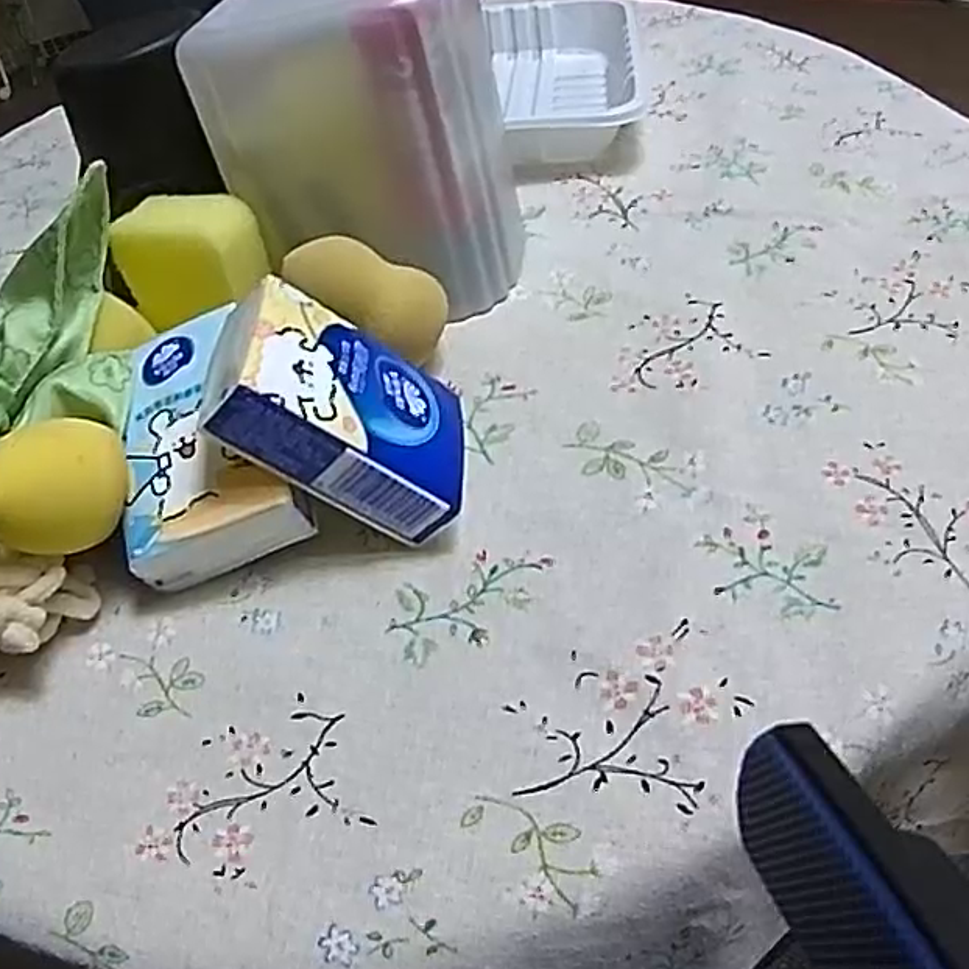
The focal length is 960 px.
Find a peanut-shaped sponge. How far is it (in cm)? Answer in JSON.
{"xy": [366, 293], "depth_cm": 30.9}
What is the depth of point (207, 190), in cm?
37.3
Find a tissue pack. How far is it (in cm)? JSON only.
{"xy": [192, 460], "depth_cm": 26.7}
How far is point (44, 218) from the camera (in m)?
0.51
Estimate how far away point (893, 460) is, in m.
0.25
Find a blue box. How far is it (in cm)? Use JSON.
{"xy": [340, 408], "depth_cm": 25.1}
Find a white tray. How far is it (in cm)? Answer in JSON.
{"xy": [560, 69], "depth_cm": 51.3}
